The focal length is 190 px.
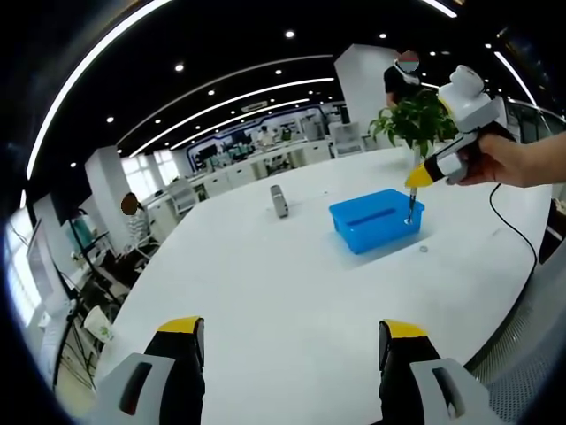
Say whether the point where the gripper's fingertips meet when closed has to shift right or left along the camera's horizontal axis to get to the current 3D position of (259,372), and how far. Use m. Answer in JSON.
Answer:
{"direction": "left", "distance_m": 0.044}

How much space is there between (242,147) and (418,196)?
5298mm

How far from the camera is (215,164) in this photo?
4.972m

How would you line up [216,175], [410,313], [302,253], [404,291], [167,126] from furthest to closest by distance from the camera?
[167,126], [216,175], [302,253], [404,291], [410,313]

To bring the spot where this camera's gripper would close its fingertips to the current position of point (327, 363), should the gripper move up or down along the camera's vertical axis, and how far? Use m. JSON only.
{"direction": "down", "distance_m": 0.089}

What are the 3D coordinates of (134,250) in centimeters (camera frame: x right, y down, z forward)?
(-171.5, 20.5, 146.6)

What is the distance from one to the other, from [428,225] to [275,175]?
92.0 centimetres

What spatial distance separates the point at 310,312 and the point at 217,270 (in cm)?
24.4

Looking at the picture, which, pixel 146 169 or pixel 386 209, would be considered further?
pixel 146 169

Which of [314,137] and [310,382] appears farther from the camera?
[314,137]

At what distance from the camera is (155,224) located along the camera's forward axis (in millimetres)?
2653

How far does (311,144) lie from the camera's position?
101.87 inches

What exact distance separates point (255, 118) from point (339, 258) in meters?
5.543

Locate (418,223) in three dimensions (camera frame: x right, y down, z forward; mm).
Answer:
(243, -15, 306)

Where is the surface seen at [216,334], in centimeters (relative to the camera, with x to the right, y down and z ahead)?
(-11.8, 15.6, 23.5)

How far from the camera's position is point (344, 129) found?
264.6 centimetres

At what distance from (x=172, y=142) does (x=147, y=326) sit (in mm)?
6510

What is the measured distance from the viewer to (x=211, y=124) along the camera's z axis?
460.7 cm

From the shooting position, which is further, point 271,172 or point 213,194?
point 271,172

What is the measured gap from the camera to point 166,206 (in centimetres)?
255.0

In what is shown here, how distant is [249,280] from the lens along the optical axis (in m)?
0.331

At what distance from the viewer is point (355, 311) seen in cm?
21.9

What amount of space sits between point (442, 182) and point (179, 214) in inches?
127.16

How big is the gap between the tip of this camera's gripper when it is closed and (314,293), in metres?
0.158

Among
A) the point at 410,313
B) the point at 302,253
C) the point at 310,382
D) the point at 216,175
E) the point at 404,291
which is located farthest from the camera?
the point at 216,175

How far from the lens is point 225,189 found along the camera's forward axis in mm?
2622

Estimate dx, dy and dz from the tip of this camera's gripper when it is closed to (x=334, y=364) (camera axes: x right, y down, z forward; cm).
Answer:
(4.1, 8.8, 4.9)
